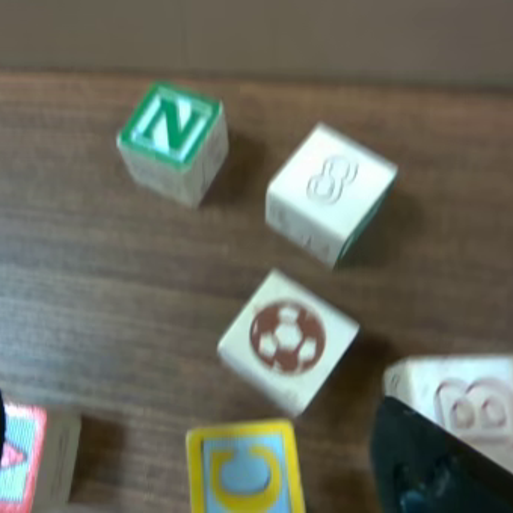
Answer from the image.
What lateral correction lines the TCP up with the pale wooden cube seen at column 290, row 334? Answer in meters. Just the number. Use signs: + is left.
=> -0.030
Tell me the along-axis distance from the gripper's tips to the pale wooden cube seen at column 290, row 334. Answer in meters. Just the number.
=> 0.046
